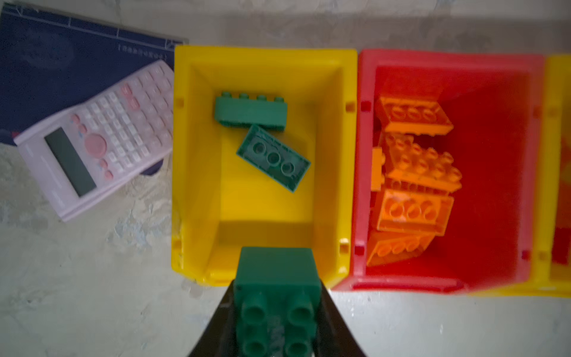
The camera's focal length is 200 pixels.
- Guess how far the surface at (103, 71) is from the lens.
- 20.0 centimetres
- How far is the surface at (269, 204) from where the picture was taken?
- 21.2 centimetres
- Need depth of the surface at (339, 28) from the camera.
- 20.6 centimetres
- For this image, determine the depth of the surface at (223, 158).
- 21.0 centimetres
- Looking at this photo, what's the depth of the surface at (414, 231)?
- 17.0 centimetres
